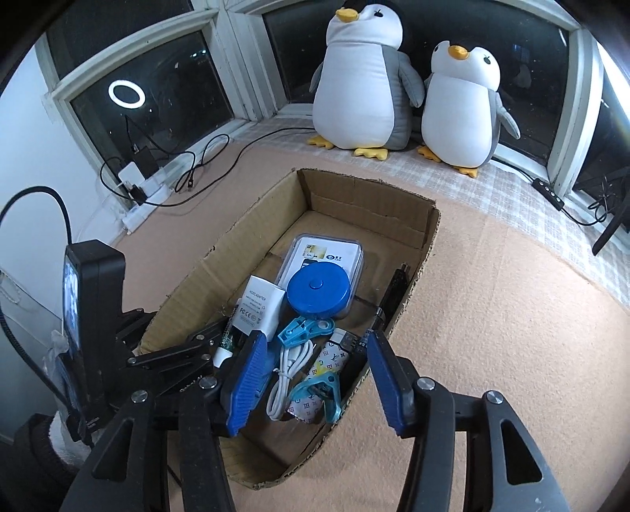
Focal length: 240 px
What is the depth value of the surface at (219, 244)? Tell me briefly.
The z-distance from the camera to the surface at (219, 244) is 22.0 cm.
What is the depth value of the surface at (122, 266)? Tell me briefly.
The z-distance from the camera to the surface at (122, 266) is 10.0 cm.
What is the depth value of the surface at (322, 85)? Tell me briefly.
The z-distance from the camera to the surface at (322, 85) is 32.2 cm.
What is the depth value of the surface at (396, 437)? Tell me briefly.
The z-distance from the camera to the surface at (396, 437) is 15.4 cm.
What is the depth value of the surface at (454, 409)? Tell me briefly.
The z-distance from the camera to the surface at (454, 409) is 6.0 cm.
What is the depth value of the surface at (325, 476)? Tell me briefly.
The z-distance from the camera to the surface at (325, 476) is 14.5 cm.
